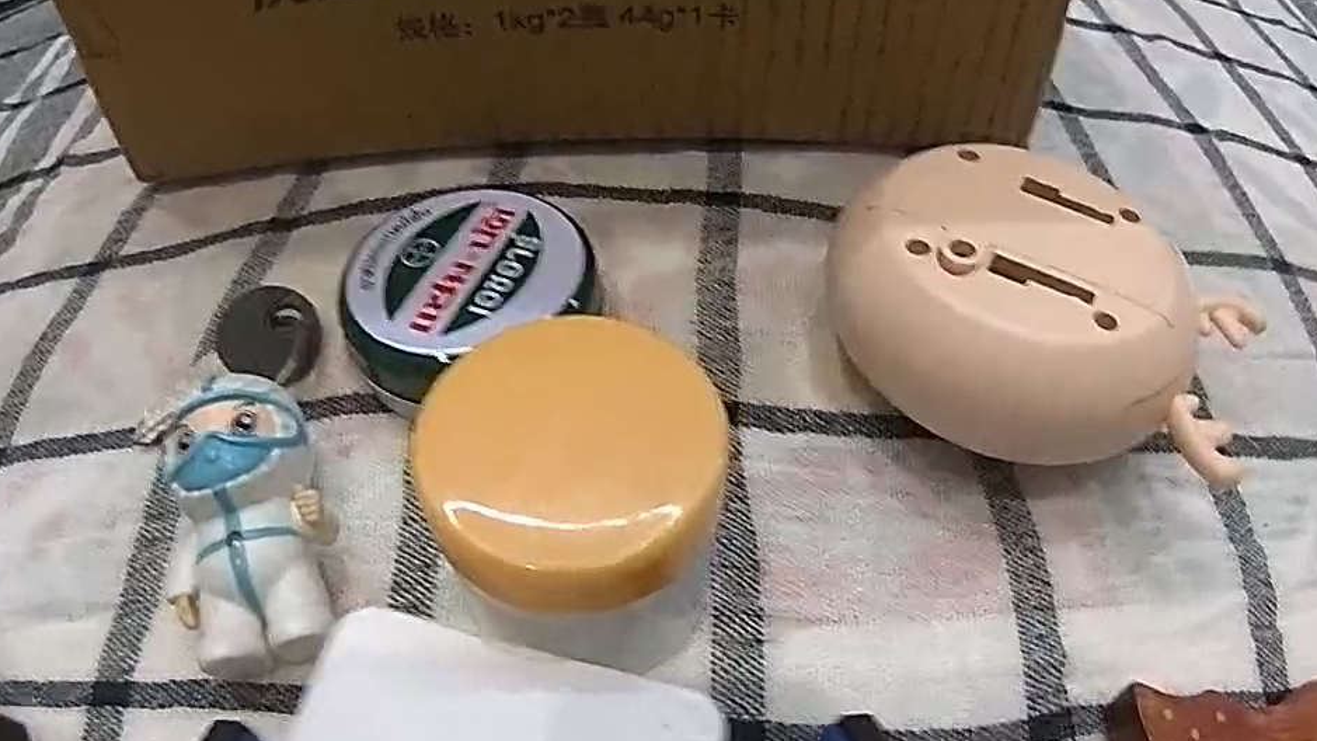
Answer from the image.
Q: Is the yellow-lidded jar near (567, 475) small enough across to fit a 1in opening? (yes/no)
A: no
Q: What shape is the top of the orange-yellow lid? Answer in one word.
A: Round
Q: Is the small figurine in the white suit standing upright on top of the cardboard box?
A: No, it's on the cloth.
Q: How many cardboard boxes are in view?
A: There is one cardboard box.
